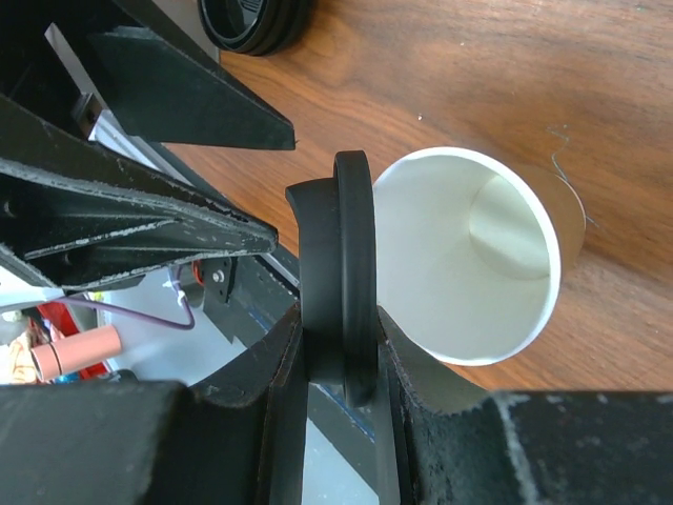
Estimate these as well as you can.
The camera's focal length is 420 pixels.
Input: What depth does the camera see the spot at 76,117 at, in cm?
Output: 16.3
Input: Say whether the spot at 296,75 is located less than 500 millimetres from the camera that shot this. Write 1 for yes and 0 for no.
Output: 1
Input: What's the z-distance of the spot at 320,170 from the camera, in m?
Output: 0.330
